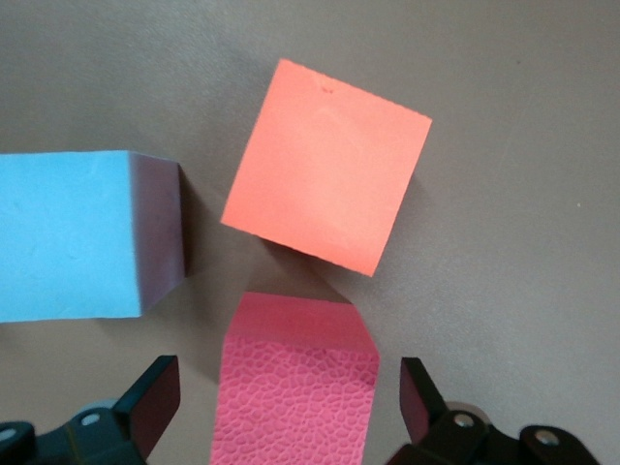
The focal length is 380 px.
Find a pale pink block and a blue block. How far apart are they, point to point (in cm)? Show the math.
Pale pink block: pixel (300, 358), depth ≈ 14.1 cm
Blue block: pixel (91, 242), depth ≈ 13.4 cm
Difference in the image plane ≈ 8.7 cm
Depth difference = 14.1 − 13.4 = 0.7 cm
Total distance = √(difference in the image plane² + depth difference²) = √(8.7² + 0.7²) = 8.7 cm
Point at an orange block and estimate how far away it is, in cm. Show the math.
Pixel: (330, 159)
Opposite edges: (296, 248), (356, 88)
Size in pixels = √((356 − 296)² + (248 − 88)²) = 171 px
Actual size ≈ 6.1 cm
Distance = focal length × actual size / size in pixels = 380 × 6.1 / 171 = 13.6 cm
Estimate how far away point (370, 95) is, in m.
0.132
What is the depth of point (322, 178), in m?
0.134
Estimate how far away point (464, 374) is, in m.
0.212
